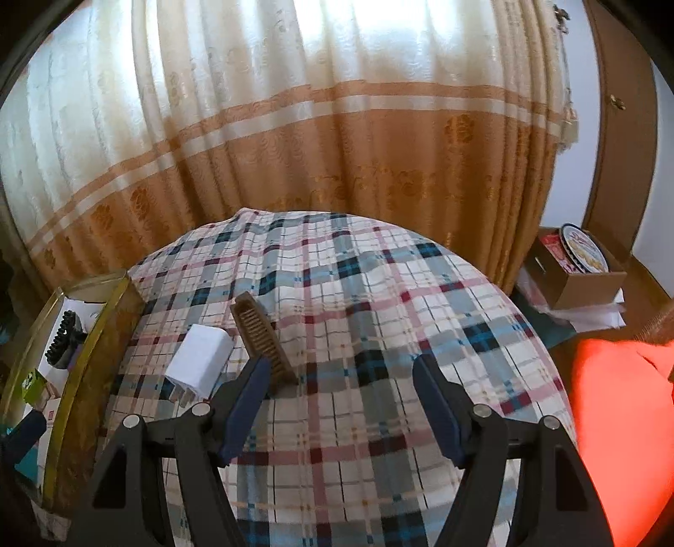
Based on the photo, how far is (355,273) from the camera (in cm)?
23.4

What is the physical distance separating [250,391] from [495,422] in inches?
3.41

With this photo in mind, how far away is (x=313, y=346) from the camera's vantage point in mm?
185

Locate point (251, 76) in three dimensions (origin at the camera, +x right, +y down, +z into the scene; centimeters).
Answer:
(-16.1, -38.8, 33.0)

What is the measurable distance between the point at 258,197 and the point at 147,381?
41.3cm

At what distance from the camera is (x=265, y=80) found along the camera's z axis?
340 millimetres

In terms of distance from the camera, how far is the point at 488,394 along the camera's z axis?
0.420ft

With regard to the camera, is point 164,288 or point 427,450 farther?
point 164,288

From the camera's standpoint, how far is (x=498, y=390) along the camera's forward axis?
0.13 m

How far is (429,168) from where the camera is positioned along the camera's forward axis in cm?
53.4

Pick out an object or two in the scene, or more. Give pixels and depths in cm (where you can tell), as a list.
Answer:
- gold-rimmed tin box [93, 336]
- brown wooden comb [263, 342]: 17.7 cm
- white plug adapter [201, 359]: 16.3 cm
- cardboard box [586, 278]
- orange sleeve [619, 421]

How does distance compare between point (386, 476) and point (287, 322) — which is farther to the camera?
point (287, 322)

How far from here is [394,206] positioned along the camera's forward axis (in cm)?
60.0

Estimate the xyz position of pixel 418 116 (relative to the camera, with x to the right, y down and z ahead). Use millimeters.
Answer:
(166, -367, 442)

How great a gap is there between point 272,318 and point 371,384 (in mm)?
103

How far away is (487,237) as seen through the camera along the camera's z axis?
22.93 inches

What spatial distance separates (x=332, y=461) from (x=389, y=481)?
33mm

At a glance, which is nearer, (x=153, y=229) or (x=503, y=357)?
(x=503, y=357)
